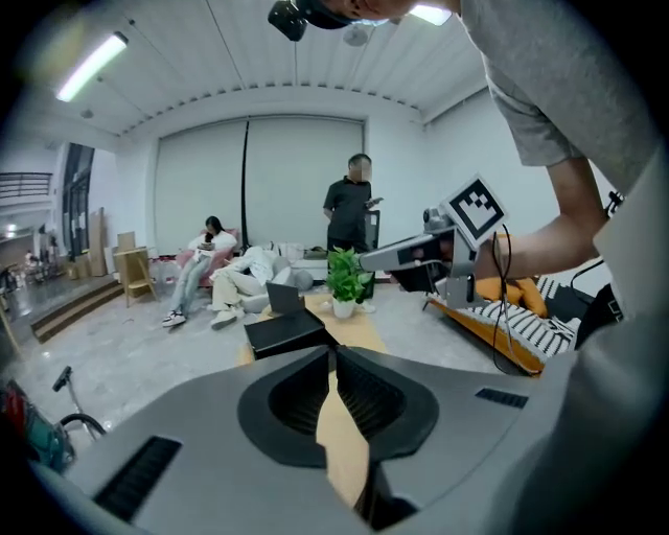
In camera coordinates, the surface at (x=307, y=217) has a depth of 7.4 ft.
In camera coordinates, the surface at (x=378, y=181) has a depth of 6.8 ft.
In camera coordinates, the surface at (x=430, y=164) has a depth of 6.7 ft.
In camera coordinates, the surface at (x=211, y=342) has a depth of 3.3 ft.
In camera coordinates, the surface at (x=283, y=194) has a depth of 6.9 ft.
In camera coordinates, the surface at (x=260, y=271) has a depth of 5.2 ft.
